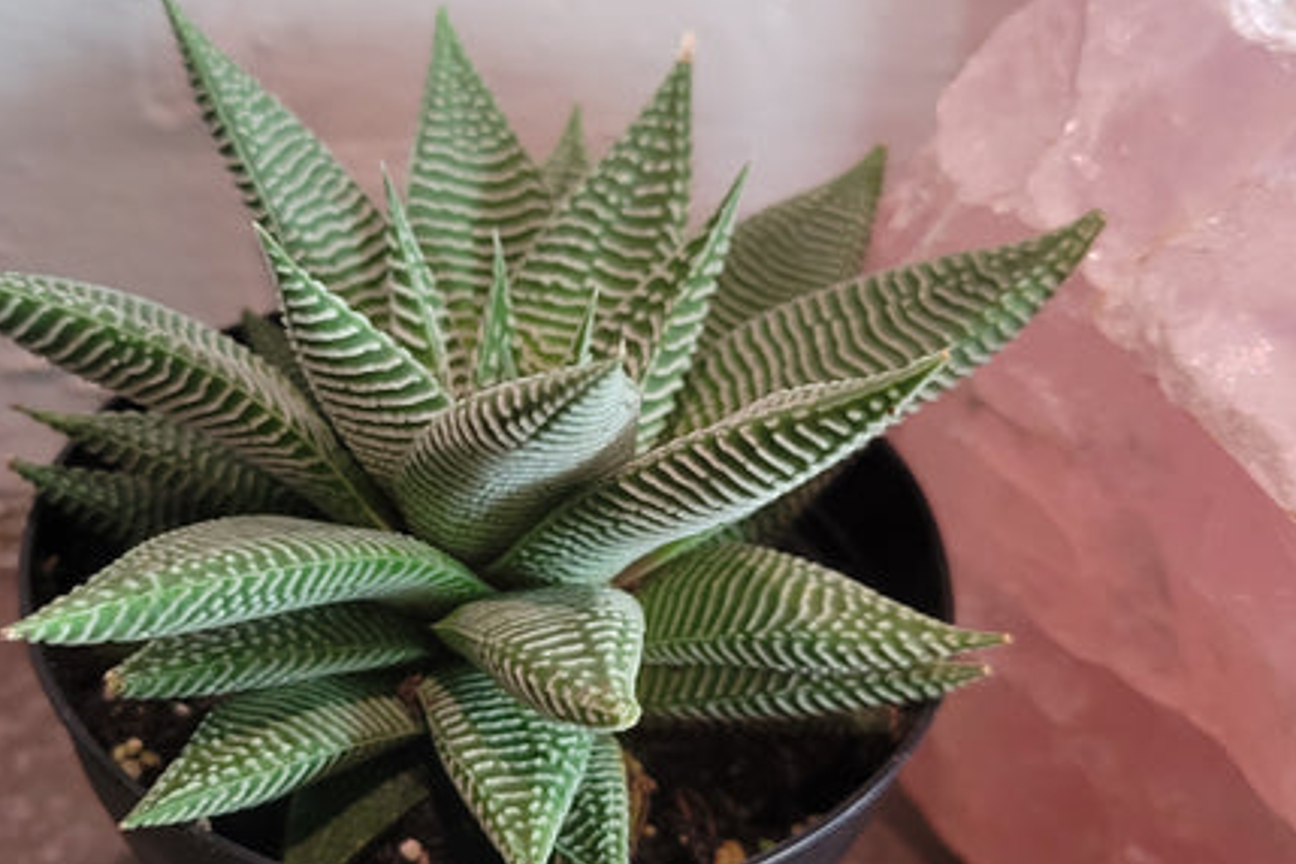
(1) What is the depth value of the leaf rosette, in millimetres? Digits only.
Solution: 208
